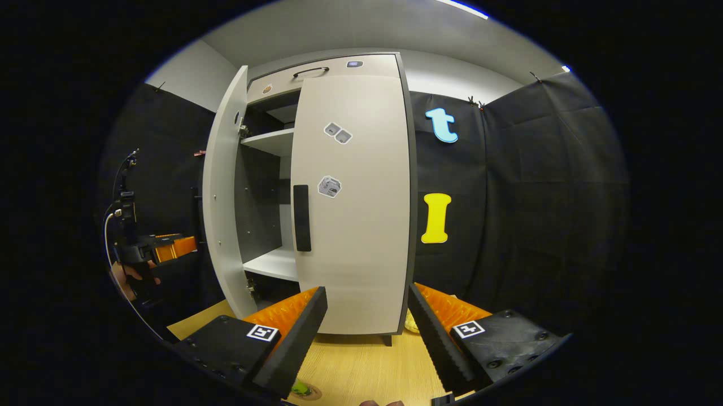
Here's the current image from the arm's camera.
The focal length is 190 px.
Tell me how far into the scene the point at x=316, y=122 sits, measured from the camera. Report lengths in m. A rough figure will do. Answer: 0.32 m
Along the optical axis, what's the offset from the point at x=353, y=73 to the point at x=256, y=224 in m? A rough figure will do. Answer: 0.17 m
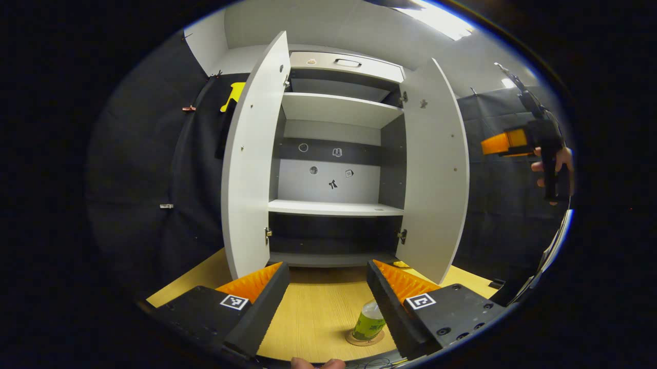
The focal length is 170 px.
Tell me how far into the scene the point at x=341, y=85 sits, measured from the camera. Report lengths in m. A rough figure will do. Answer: 0.65 m
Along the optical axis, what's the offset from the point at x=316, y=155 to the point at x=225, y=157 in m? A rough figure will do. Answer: -0.55 m
